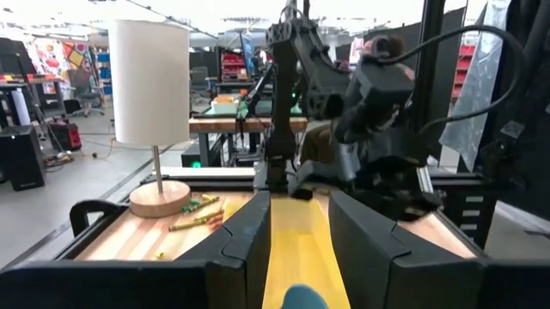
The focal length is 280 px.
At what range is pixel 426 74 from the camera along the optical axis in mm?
668

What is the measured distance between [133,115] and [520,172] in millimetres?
965

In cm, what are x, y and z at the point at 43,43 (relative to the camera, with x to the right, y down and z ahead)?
(-412.7, -200.7, 486.1)

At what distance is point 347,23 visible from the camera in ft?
15.964

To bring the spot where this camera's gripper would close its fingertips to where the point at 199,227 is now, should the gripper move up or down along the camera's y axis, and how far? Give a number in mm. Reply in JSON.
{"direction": "down", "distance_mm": 135}

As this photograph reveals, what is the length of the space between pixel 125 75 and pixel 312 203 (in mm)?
446

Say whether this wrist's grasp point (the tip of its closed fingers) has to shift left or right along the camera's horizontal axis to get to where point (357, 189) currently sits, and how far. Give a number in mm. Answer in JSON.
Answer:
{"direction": "right", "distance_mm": 83}

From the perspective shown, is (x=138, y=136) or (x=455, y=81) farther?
(x=455, y=81)

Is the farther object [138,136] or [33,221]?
[33,221]

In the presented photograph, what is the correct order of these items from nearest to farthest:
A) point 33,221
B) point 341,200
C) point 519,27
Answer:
1. point 341,200
2. point 519,27
3. point 33,221

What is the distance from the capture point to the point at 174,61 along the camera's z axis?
0.553 metres

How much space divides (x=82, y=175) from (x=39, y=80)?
251.5cm

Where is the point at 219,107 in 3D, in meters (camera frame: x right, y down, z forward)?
(-0.421, -0.361, 2.050)

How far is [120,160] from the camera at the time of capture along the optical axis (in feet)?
12.391

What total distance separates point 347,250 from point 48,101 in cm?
647.7

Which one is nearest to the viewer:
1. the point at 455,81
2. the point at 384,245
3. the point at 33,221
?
the point at 384,245

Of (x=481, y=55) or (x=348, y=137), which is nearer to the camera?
(x=348, y=137)

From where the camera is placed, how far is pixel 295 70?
24.33 inches

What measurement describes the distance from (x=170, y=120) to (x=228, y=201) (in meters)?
0.254

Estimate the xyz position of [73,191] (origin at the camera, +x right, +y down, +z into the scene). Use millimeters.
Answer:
(-2121, 367, 2870)

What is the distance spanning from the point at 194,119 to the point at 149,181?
3.772ft

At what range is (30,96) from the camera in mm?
3598

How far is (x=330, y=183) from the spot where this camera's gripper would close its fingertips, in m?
0.228

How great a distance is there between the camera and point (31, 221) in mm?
2333

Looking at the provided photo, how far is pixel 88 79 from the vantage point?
5.325 meters

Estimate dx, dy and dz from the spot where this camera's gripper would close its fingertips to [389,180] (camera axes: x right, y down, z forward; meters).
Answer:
(0.123, 0.009, 0.217)

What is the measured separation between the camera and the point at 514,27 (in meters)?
1.997
